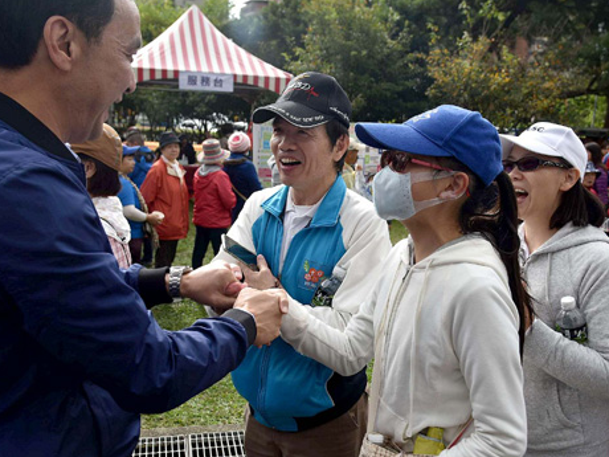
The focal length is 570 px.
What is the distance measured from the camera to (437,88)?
1874 centimetres

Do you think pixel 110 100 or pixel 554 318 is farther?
pixel 554 318

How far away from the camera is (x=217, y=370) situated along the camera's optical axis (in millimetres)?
1437

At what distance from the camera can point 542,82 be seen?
1851cm

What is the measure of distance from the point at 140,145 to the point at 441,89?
1052 centimetres

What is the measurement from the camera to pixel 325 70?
1953cm

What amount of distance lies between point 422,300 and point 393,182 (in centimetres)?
36

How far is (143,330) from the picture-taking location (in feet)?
4.18

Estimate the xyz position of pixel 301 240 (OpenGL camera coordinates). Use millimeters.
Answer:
(-13, -51, -2384)

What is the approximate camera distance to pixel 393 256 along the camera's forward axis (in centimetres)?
203

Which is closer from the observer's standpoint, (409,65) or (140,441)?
(140,441)

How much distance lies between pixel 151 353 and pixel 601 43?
81.8 ft

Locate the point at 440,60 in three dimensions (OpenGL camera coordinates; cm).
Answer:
(450, 557, -1900)

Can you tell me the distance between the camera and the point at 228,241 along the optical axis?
243cm

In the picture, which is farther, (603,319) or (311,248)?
(311,248)

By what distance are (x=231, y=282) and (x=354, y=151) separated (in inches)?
309

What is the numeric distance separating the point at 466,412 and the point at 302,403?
757 mm

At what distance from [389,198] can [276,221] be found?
0.89 meters

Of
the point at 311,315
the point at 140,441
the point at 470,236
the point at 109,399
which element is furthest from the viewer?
the point at 140,441

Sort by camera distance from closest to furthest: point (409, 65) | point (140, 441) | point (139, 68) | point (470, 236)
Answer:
point (470, 236) → point (140, 441) → point (139, 68) → point (409, 65)

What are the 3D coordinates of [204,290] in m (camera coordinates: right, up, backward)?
(-0.36, -0.22, -2.04)

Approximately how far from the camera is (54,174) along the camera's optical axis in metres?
1.25

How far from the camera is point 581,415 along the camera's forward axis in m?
2.06
